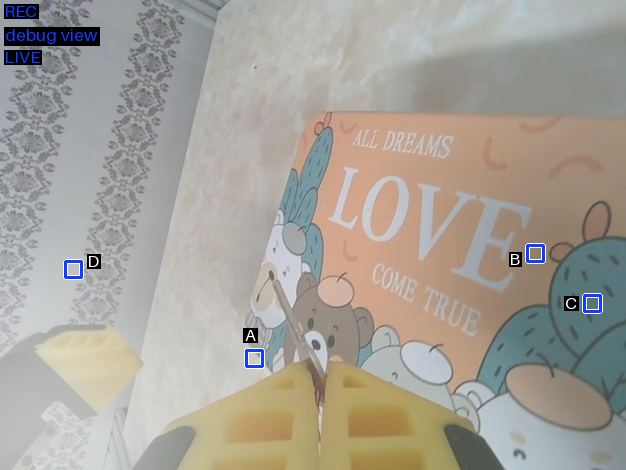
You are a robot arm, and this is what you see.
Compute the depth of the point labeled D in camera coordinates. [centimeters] about 62.0 centimeters
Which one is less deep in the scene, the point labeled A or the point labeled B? the point labeled B
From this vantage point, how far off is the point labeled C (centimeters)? about 8.8 centimeters
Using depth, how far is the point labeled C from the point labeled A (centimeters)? about 29.3 centimeters
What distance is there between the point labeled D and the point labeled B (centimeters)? about 68.7 centimeters
